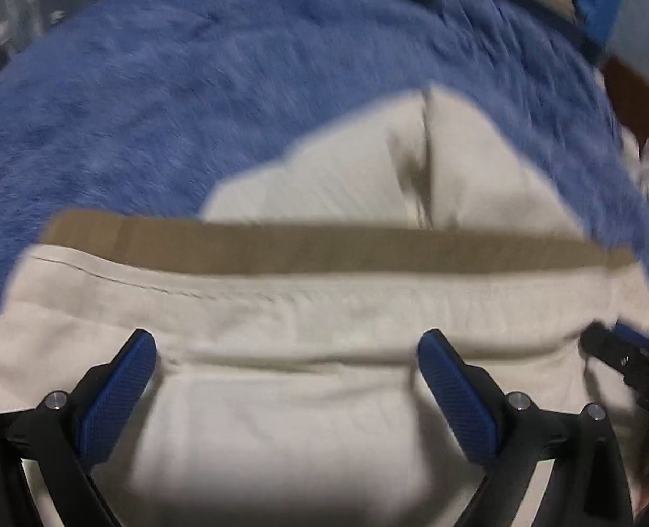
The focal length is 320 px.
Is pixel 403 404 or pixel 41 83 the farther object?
pixel 41 83

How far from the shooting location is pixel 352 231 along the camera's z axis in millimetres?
125

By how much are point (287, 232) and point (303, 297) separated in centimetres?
2.8

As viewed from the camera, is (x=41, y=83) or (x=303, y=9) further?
(x=303, y=9)

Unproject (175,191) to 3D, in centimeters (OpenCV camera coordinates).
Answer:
(-12.2, -5.8, 24.0)

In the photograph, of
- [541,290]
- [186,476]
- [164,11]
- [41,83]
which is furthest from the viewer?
[164,11]

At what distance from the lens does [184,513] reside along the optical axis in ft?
0.252

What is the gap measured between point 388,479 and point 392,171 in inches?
4.79

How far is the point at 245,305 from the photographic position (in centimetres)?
11.0

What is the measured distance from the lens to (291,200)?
5.33 inches

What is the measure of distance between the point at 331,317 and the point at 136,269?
0.253 feet

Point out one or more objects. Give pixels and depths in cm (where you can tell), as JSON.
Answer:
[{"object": "blue blanket", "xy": [107, 111], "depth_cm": 25.0}, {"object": "small white fan", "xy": [19, 18]}, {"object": "cream garment", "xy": [343, 300], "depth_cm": 11.3}, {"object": "tan inner waistband", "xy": [316, 247], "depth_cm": 12.2}]

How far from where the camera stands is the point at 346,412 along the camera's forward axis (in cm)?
10.2

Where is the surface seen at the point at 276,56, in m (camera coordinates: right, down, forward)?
(-0.060, -0.291, 0.382)

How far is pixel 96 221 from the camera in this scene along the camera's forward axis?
0.389 feet

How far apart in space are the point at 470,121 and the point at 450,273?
9.7 centimetres

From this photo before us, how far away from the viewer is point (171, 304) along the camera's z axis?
0.354 feet

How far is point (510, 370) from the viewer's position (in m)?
0.111
